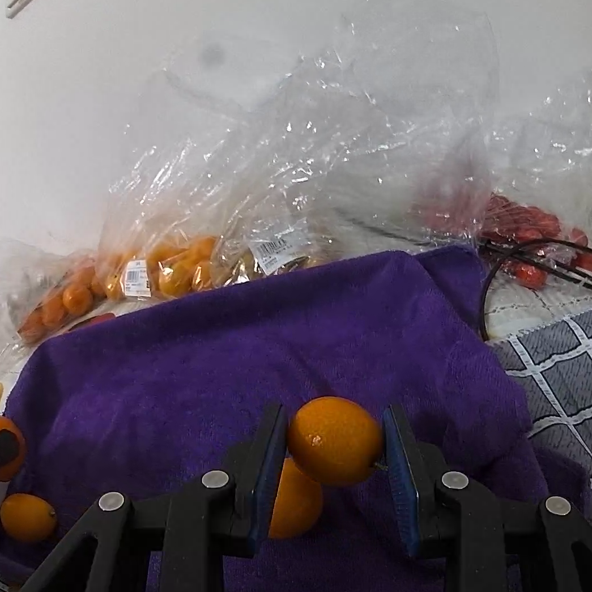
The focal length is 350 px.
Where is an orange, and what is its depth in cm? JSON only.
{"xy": [333, 436], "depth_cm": 10.1}
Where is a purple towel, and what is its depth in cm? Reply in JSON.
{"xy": [137, 403], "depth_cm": 20.6}
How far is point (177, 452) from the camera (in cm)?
17.2
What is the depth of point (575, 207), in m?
0.26
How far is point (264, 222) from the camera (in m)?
0.26
